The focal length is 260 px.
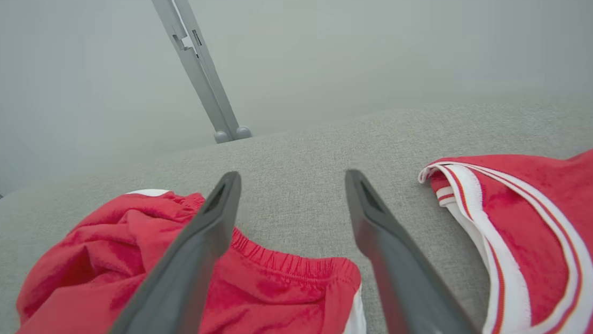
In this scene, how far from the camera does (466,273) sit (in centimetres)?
18.9

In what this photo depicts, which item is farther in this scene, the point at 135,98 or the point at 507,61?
the point at 135,98

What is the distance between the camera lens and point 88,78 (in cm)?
65.3

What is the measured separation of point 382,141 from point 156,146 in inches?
27.88

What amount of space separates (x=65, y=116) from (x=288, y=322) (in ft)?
3.02

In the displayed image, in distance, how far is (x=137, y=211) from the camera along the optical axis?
21.8 centimetres

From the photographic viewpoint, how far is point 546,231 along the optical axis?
17.6 cm

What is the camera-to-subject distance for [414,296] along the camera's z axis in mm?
66

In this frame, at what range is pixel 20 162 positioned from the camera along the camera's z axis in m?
0.84

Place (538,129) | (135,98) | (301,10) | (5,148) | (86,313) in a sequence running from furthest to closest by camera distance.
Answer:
1. (5,148)
2. (135,98)
3. (301,10)
4. (538,129)
5. (86,313)

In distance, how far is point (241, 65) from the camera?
62.8 centimetres

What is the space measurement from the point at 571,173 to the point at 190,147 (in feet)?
2.60

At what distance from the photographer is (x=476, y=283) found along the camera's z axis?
183 millimetres

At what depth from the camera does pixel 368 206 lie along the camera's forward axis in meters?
0.09

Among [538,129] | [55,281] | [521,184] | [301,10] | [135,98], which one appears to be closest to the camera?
[55,281]

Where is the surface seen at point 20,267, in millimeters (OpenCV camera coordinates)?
(-336, 123, 291)

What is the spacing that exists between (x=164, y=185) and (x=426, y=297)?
0.36 m

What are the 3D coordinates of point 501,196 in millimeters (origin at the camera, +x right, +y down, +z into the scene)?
(154, 22, 203)

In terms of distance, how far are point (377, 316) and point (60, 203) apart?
0.48 m

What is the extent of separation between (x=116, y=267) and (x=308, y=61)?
0.56m

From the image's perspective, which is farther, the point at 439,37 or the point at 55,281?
the point at 439,37

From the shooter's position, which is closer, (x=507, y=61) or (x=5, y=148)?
(x=507, y=61)

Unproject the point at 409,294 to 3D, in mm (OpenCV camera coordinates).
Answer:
(28, 32, 67)
